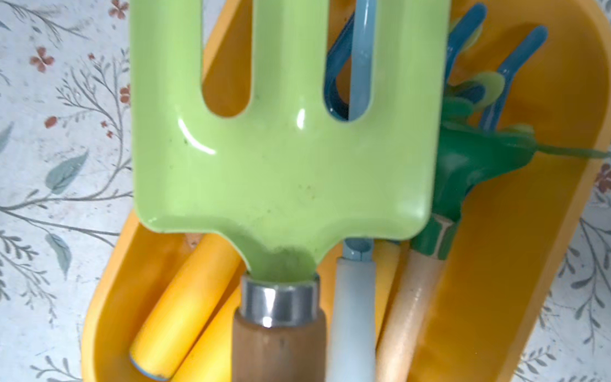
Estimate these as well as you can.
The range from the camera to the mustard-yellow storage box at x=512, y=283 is 16.9 centimeters.
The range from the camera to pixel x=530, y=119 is 20.2 centimeters.
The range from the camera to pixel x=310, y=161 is 8.4 centimeters.
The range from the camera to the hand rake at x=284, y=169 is 8.3 centimeters.
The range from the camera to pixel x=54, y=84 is 22.4 centimeters.
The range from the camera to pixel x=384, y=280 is 18.8 centimeters.
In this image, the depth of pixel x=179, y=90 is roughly 8.1 centimeters.
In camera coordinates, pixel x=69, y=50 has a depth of 22.6 centimeters.
